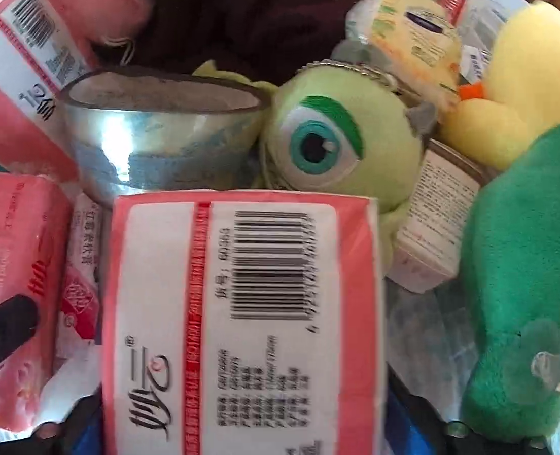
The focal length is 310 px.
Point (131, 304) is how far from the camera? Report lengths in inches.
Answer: 3.0
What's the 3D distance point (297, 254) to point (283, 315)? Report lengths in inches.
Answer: 0.6
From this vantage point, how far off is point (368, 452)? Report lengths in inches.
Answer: 2.6
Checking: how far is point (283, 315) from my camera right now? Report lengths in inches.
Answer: 3.0
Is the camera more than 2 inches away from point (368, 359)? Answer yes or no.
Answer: yes
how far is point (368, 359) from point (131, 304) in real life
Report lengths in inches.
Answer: 2.5
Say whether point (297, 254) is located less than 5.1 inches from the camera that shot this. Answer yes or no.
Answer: yes
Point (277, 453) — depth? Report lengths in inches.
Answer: 2.5
